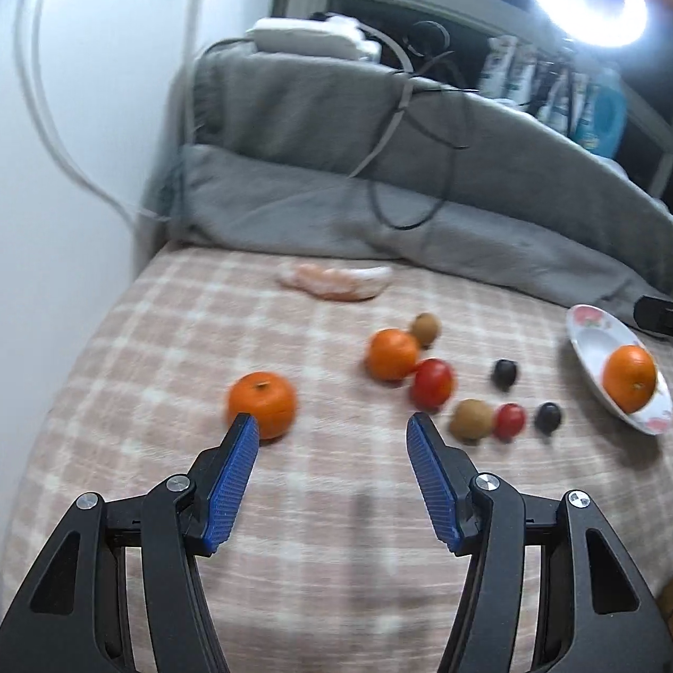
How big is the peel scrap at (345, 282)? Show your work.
Real size: about 10.1 cm
Opposite edges: (276, 279), (389, 285)
Size in the image = sqrt((389 - 276)^2 + (285 - 279)^2) = 113 px
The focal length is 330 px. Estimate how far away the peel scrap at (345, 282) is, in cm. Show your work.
Depth = focal length * real size / size in the image = 330 * 10.1 / 113 = 29.5 cm
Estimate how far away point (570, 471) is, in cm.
18.5
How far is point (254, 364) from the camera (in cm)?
21.8
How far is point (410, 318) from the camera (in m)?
0.280
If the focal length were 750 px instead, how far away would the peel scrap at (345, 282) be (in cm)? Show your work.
Depth = focal length * real size / size in the image = 750 * 10.1 / 113 = 67.0 cm
